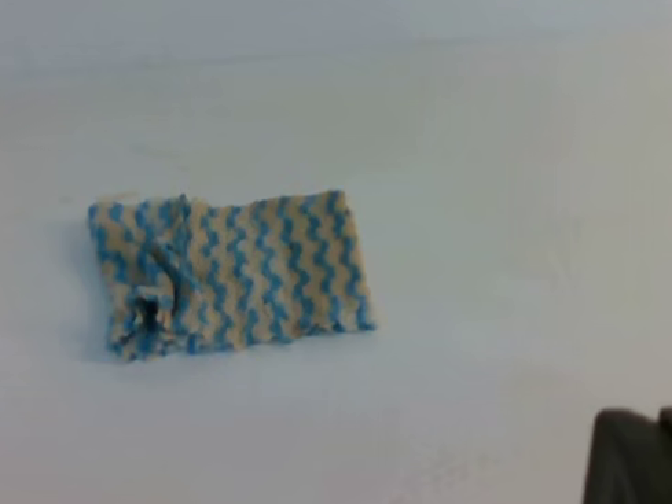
Between the spot at (595, 247) and the spot at (186, 150), the object deeper in the scene is the spot at (186, 150).
The distance from the camera to the spot at (555, 322) is 37.9 centimeters.
The spot at (61, 10) lies at roughly 57.6 centimeters from the camera.
In the real scene, the spot at (61, 10) and the spot at (10, 426) are separated by 34.4 centimeters, point to point.
